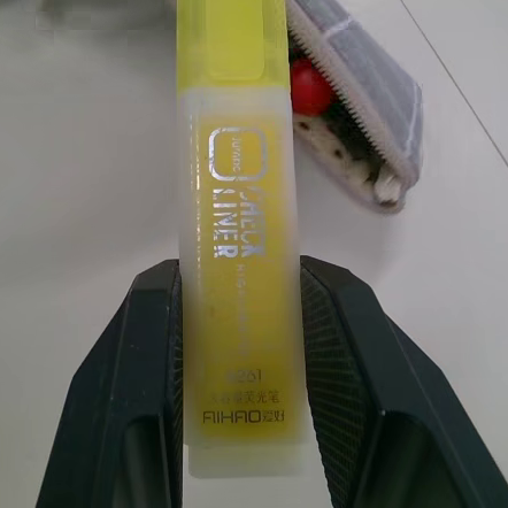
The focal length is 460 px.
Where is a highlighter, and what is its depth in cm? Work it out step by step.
Position in the image: (235, 209)
Opposite edges: (183, 217), (295, 213)
Span in the image = √((295 − 183)² + (217 − 213)²) = 112 px
Physical span ≈ 2.2 cm
Depth = focal length × physical span / span in the image = 460 × 2.2 / 112 = 9.0 cm
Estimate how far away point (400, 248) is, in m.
0.211
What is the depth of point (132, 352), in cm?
6.5
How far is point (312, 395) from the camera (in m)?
0.080
